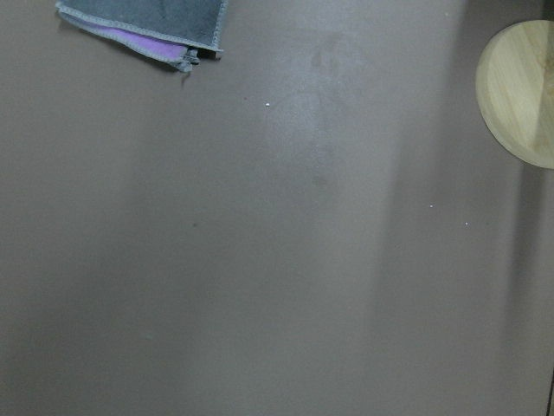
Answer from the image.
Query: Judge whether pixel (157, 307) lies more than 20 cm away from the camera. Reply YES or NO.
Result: YES
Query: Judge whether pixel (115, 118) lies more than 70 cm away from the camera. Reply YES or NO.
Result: NO
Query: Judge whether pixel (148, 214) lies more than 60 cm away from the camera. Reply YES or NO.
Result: NO
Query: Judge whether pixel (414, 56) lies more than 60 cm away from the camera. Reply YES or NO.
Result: NO
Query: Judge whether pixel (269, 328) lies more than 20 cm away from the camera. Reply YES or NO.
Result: YES
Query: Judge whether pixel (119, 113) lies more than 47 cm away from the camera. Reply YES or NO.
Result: NO
